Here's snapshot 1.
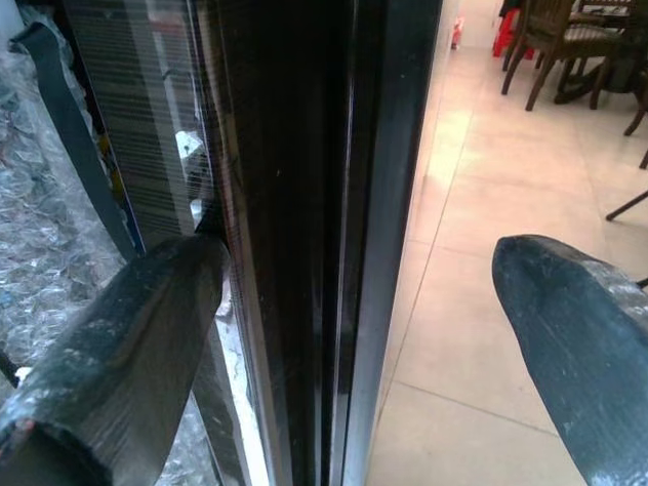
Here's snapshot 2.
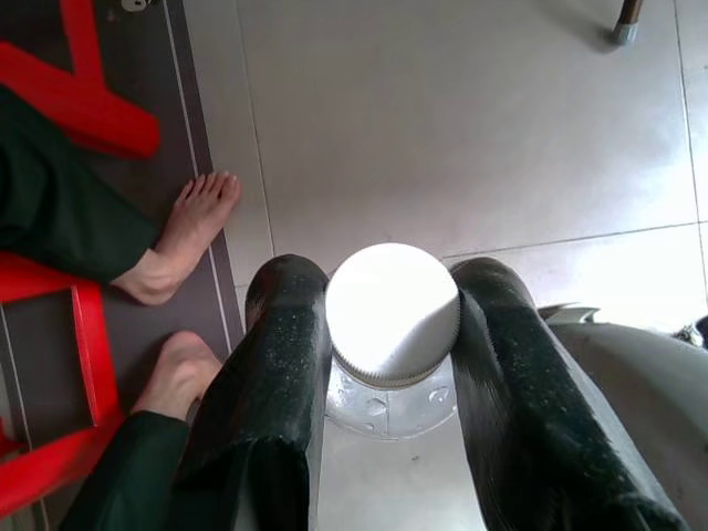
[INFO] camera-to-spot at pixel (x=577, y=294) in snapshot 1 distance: 0.07 m
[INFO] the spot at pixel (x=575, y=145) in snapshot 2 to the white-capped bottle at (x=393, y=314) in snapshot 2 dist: 0.64 m
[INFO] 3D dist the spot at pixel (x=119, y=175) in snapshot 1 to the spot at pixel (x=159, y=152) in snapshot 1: 0.02 m
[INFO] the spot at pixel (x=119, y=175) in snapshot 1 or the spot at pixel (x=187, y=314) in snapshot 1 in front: The spot at pixel (x=187, y=314) in snapshot 1
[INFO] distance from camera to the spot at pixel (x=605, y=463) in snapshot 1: 0.06 m
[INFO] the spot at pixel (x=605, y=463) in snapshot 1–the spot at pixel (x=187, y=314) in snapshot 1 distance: 0.07 m
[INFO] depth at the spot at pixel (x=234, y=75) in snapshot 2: 0.70 m
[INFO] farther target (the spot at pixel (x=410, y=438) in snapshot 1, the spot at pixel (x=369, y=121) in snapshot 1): The spot at pixel (x=410, y=438) in snapshot 1
